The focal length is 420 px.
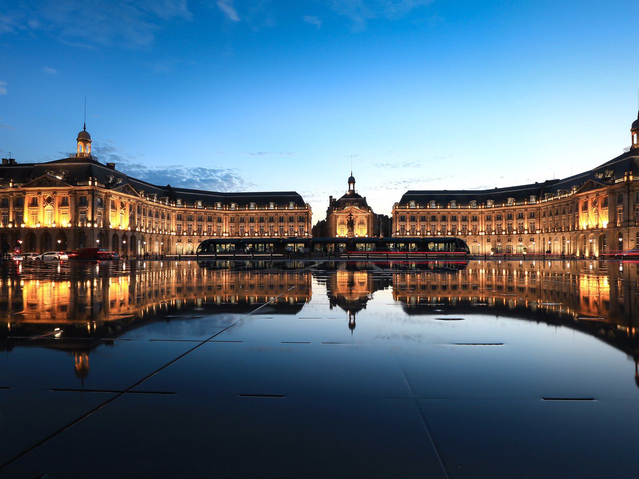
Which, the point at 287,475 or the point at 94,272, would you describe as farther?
the point at 94,272

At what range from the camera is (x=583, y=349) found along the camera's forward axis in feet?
19.5

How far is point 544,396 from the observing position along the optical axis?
4.12m

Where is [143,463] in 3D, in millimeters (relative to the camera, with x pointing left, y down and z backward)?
(1193, 1536, -2898)

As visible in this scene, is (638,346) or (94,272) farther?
(94,272)

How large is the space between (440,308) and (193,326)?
230 inches

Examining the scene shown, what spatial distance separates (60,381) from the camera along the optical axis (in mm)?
4711

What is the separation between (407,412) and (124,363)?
3720mm

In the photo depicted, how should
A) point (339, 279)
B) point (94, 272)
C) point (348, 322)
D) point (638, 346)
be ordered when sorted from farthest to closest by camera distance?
point (94, 272) > point (339, 279) > point (348, 322) > point (638, 346)

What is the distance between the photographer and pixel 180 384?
460 centimetres

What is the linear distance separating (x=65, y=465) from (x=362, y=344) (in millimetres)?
4291

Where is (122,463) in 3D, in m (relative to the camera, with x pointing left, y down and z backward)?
(1.34, 1.55, -2.92)

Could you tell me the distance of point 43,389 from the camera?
4.46 metres

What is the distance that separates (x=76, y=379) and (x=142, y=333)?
2.66 m

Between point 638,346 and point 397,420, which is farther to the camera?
point 638,346

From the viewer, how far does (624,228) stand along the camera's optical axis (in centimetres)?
7692

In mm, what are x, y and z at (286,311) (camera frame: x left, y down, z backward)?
(762, 1729, -10002)

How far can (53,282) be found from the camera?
18334 millimetres

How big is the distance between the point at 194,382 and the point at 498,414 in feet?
10.3

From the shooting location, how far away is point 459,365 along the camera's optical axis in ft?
17.2

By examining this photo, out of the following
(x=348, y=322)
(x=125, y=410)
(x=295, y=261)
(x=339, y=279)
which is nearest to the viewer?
(x=125, y=410)

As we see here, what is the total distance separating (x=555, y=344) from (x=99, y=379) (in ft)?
20.6

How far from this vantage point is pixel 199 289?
1571 centimetres
